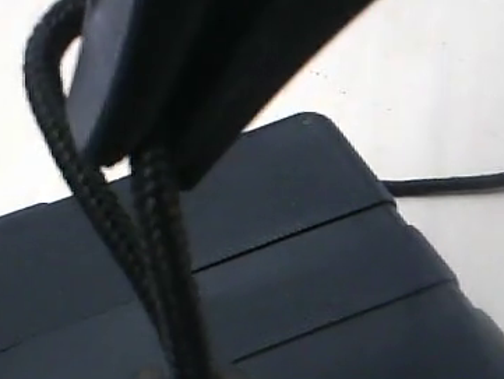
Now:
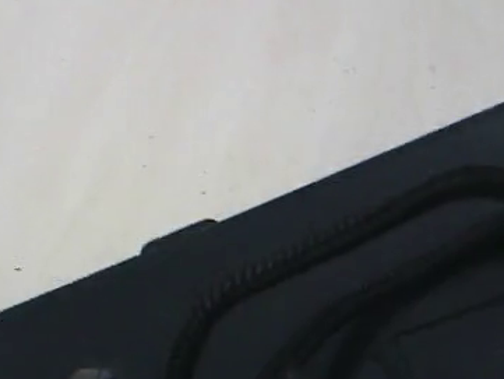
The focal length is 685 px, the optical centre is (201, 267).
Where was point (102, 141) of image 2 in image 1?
out of view
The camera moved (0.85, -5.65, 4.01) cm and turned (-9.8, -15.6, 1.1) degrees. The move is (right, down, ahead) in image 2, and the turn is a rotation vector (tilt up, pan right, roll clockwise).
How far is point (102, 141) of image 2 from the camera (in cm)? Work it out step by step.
Same point in image 1: out of view, so can't triangulate
Estimated depth ≈ 35.7 cm
